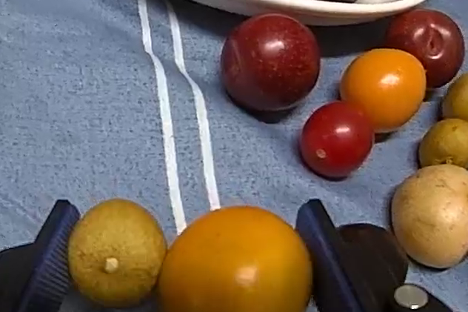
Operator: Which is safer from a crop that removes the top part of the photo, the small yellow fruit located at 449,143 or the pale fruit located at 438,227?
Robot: The pale fruit.
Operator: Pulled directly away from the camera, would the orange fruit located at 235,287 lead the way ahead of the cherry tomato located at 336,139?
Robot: No.
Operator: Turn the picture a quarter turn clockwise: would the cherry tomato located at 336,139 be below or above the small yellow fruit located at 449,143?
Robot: Above.
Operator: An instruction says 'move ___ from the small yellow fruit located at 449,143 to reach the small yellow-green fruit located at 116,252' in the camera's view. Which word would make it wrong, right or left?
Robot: Right.
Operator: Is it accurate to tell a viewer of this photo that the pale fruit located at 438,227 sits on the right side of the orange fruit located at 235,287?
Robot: Yes.
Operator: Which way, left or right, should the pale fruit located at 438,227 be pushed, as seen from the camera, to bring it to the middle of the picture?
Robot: Left.
